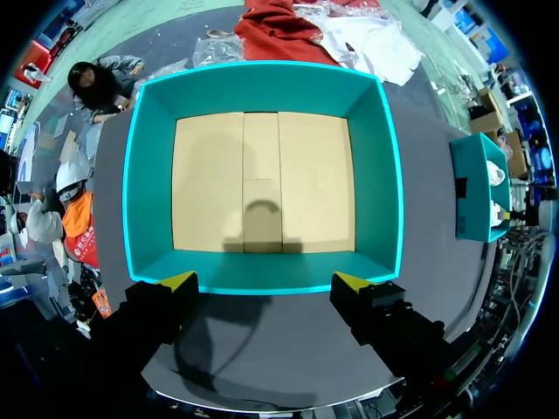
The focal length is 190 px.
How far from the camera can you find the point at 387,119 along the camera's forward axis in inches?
7.80

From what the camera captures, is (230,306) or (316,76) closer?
(316,76)

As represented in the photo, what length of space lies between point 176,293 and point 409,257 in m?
0.47

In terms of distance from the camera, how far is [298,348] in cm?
33.6

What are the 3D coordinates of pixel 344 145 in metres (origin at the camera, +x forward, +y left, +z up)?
(0.329, -0.144, 0.122)

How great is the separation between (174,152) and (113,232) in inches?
10.12

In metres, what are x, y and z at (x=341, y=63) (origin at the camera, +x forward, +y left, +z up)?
(1.067, -0.567, 1.161)

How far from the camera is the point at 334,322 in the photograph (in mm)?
338

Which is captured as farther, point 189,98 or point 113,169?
point 113,169

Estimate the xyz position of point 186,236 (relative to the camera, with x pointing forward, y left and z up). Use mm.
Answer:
(322, 160, -55)

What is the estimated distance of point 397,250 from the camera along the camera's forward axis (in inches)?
7.82

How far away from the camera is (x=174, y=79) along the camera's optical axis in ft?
0.65

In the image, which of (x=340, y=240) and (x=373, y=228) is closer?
(x=373, y=228)

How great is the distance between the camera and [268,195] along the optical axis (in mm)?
326

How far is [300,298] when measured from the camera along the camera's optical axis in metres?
0.34

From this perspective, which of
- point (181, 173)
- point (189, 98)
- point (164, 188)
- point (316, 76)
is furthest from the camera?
point (181, 173)

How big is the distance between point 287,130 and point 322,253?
0.24 m

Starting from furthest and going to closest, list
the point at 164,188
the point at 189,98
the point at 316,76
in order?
the point at 164,188, the point at 189,98, the point at 316,76

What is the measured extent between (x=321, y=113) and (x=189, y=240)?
1.159ft

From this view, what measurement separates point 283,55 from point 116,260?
1.53m

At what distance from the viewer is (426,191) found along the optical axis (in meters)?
0.34

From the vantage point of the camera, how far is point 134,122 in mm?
191

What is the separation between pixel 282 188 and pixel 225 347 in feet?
1.26
